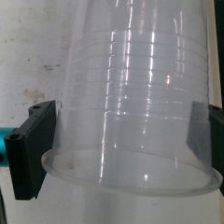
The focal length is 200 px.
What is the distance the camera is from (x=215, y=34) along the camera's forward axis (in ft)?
0.699

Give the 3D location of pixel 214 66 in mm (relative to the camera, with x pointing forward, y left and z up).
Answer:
(209, -104, 46)

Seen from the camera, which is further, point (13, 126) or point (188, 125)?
point (13, 126)

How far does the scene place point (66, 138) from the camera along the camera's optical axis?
0.272 ft

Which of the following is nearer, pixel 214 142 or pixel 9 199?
pixel 214 142

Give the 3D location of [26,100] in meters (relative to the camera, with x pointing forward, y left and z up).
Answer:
(0.191, 0.082, 0.011)

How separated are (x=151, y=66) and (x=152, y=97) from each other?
0.012 m

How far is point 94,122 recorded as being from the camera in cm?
7.8

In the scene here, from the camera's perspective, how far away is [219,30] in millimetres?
329

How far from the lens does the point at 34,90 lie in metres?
0.193

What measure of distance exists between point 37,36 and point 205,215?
0.235 meters

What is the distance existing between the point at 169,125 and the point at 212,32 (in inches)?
7.02

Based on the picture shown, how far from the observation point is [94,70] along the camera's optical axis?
0.265ft

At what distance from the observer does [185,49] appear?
0.084m

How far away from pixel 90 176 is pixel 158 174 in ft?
0.082

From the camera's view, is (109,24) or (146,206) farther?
(146,206)

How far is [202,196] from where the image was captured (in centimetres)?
18.8
